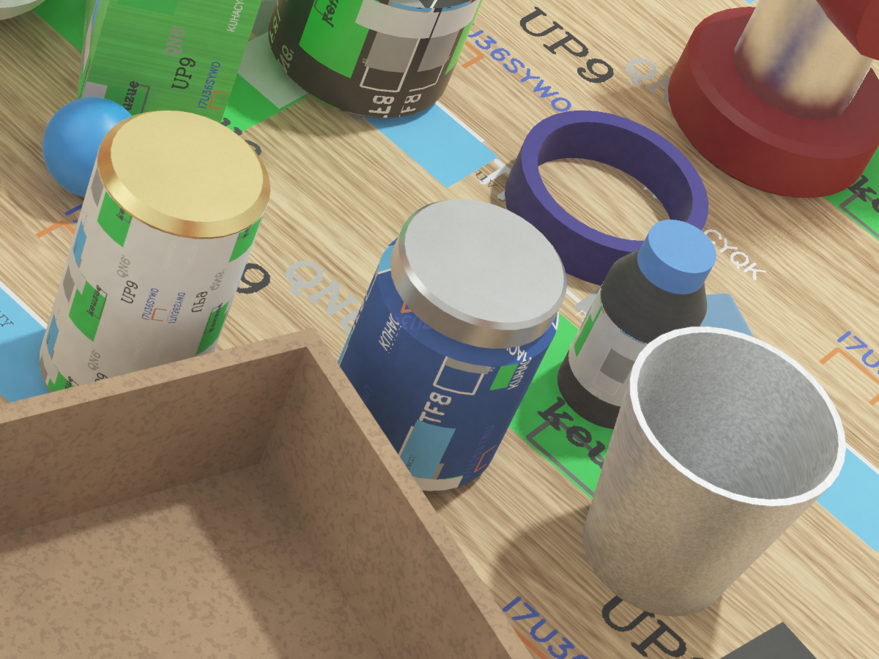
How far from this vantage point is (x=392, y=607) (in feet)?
3.164

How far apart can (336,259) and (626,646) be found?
221 millimetres

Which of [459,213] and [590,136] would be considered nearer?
[459,213]

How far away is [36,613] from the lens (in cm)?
94.4

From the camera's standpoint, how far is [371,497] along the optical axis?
37.80 inches

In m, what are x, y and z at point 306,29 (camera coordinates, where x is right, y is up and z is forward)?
(-0.060, 0.136, 1.164)

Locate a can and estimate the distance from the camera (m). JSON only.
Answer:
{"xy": [154, 248], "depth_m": 0.940}

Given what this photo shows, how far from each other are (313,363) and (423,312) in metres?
0.047

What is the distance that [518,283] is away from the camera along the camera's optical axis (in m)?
0.992

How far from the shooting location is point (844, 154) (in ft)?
4.033

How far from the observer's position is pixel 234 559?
3.246 feet

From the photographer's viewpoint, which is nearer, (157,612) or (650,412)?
(157,612)

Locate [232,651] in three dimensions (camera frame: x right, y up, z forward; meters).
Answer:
(-0.078, -0.121, 0.960)

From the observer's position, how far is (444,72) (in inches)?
46.75

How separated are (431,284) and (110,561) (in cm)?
16.1

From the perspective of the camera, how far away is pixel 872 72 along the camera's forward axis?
4.186ft

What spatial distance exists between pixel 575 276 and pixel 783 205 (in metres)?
0.137
